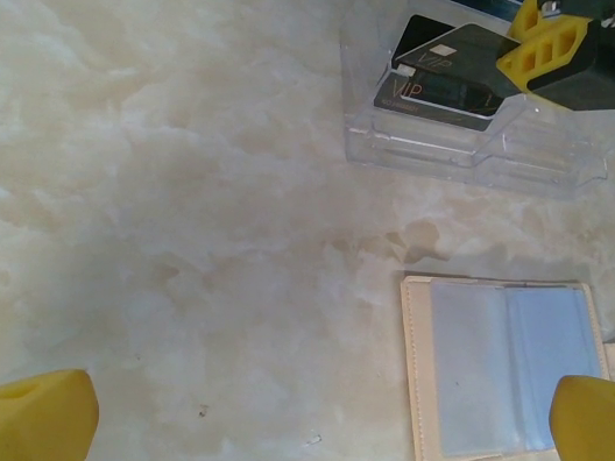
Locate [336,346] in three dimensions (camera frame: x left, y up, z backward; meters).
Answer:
(-0.015, -0.061, -0.242)

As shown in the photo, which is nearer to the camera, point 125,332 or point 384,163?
point 125,332

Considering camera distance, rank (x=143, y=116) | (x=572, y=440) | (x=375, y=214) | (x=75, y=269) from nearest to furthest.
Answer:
(x=572, y=440)
(x=75, y=269)
(x=143, y=116)
(x=375, y=214)

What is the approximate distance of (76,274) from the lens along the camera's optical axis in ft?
0.673

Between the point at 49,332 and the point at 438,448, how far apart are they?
20.1 cm

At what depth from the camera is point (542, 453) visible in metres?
0.271

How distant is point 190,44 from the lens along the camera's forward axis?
260 millimetres

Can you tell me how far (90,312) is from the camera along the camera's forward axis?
20.3 cm

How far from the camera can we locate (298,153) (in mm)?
267

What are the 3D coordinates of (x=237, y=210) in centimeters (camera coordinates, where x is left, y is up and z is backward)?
(3.7, 1.1, -24.3)

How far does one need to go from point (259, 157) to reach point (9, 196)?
0.393ft

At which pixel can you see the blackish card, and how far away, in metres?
(450, 51), 0.236 metres

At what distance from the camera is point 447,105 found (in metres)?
0.273

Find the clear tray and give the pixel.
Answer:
(467, 162)

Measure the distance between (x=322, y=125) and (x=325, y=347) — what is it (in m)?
0.131

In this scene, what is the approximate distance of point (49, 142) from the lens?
21.7cm

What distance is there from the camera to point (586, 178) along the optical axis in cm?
36.5

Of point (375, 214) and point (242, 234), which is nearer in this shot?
point (242, 234)

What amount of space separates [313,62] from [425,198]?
113 mm
